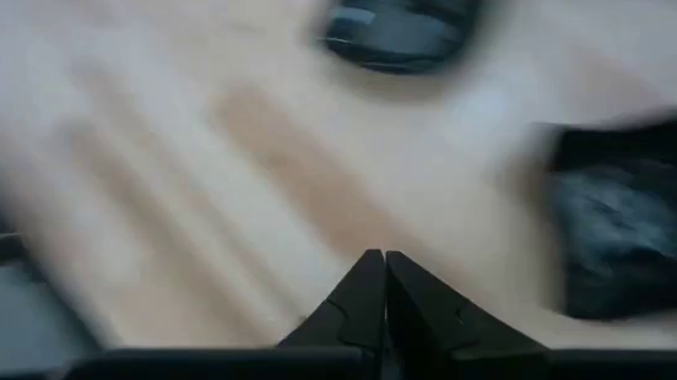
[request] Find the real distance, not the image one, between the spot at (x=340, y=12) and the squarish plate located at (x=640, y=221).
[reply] 18.1 centimeters
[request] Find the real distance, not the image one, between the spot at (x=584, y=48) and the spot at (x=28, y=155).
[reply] 38.2 centimeters
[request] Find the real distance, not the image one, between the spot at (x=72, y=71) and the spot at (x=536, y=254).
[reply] 34.0 centimeters
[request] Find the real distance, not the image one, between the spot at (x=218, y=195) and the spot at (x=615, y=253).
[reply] 22.1 centimeters
